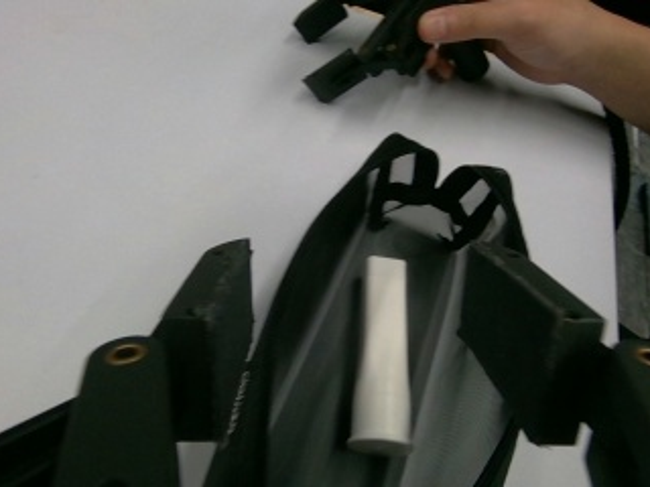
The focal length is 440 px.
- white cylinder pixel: x=382, y=352
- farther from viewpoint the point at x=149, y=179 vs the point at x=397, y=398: point at x=149, y=179
